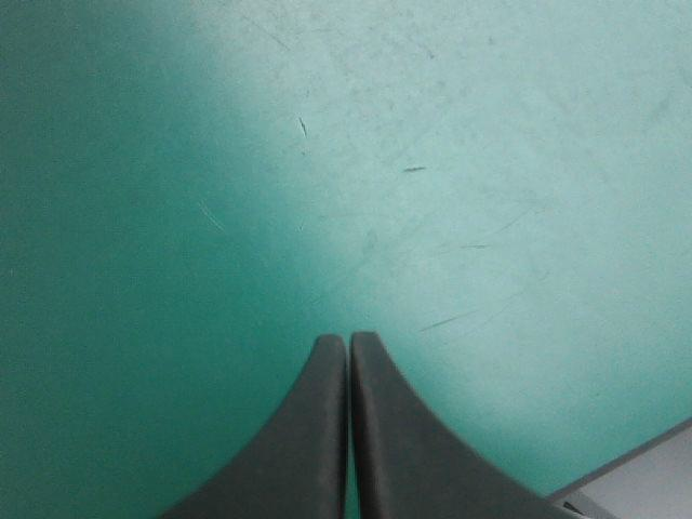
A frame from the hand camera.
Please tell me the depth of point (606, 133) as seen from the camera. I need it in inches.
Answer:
Seen from the camera, point (606, 133) lies at a depth of 8.3 inches.
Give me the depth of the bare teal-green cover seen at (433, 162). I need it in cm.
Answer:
From the viewpoint of this photo, the bare teal-green cover seen at (433, 162) is 21.5 centimetres away.
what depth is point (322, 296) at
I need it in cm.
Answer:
The z-distance from the camera to point (322, 296) is 20.7 centimetres.
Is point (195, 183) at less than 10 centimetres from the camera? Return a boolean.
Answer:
False
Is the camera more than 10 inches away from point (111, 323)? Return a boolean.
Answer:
False
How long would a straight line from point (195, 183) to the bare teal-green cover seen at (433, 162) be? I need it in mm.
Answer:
Straight-line distance, point (195, 183) to the bare teal-green cover seen at (433, 162): 99 millimetres.
